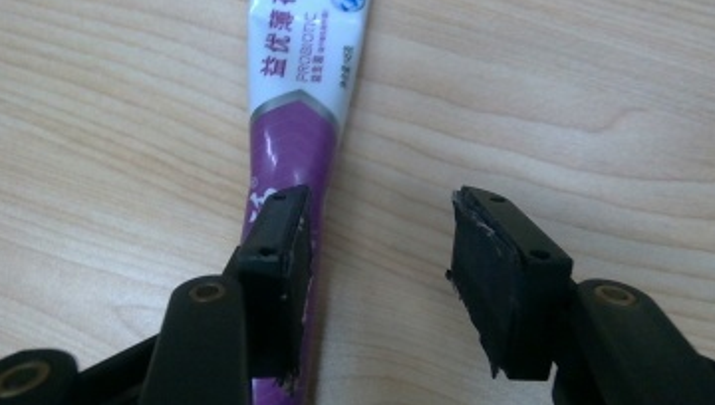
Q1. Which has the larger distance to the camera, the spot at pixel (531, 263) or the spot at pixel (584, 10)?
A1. spot at pixel (584, 10)

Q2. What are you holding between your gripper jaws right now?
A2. Nothing, the jaws are open.

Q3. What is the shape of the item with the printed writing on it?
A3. It is long and narrow, like a flattened tube.

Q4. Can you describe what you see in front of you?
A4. A purple and white tube with Chinese characters and the word "PROBIOTIC" lies on a light wood-grain surface. My two black gripper jaws are open in the foreground, with the left one overlapping the tube in view.

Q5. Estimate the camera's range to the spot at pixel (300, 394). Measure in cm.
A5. 13.1

